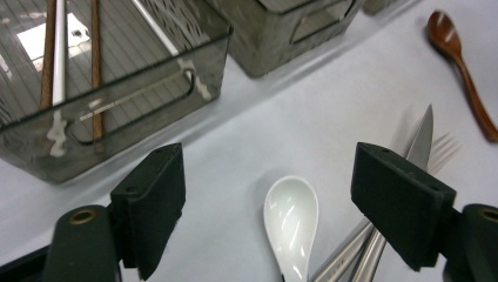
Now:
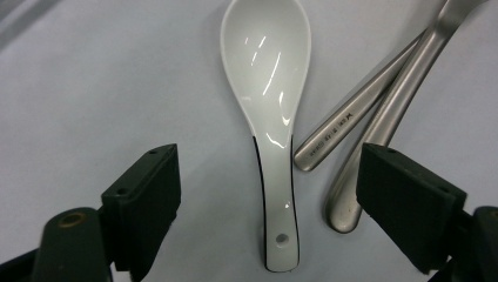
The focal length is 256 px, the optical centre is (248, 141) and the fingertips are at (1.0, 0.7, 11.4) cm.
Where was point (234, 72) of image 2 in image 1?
[272, 229]
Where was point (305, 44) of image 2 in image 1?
[314, 209]
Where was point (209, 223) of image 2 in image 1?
out of view
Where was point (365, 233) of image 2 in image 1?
out of view
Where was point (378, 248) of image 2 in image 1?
out of view
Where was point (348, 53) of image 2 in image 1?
[339, 216]
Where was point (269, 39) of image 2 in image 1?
[295, 209]
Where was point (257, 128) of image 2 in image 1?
[285, 268]
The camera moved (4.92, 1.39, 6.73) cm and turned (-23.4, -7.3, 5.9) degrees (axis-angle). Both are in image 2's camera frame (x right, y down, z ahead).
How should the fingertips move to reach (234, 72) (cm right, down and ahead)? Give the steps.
In image 1: (272, 229)
Lens distortion: small
Without the rotation = (272, 229) rotated by (23.4, 7.3, -5.9) degrees = (307, 117)
Shift in x = 307 - 234 = 73 px
Pixels from centre = 307 - 248 = 59 px
Depth = (focal length × move right - pixels from centre × move ahead) / shift = (256 × 4.92 - 59 × 6.73) / 73 = (1259.52 - 397.07) / 73 = 862.45 / 73 = 11.8 cm
Right of the camera = (x - centre x) × depth / focal length = (234 - 248) × 11.8 / 256 = -0.6 cm
Down from the camera = (y - centre y) × depth / focal length = (72 - 141) × 11.8 / 256 = -3.2 cm
From the fingertips = (right, down, depth) - fingertips = (-0.6, -3.2, 11.8) - (1.0, 0.7, 11.4) = (-1.6, -3.9, 0.4) cm
Between the fingers? no
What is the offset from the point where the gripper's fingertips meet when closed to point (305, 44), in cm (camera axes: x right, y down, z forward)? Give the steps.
In image 1: (314, 209)
Lens distortion: small
Without the rotation = (314, 209) rotated by (23.4, 7.3, -5.9) degrees = (350, 94)
Shift in y = 94 - 44 = 50 px
Pixels from centre = 94 - 141 = -47 px
Depth = (focal length × move down - pixels from centre × move ahead) / shift = (256 × 1.39 - (-47) × 6.73) / 50 = (355.84 - (-316.31)) / 50 = 672.15 / 50 = 13.4 cm
Right of the camera = (x - centre x) × depth / focal length = (305 - 248) × 13.4 / 256 = 3.0 cm
Down from the camera = (y - centre y) × depth / focal length = (44 - 141) × 13.4 / 256 = -5.1 cm
From the fingertips = (right, down, depth) - fingertips = (3.0, -5.1, 13.4) - (1.0, 0.7, 11.4) = (2.0, -5.8, 2.0) cm
Between the fingers? no
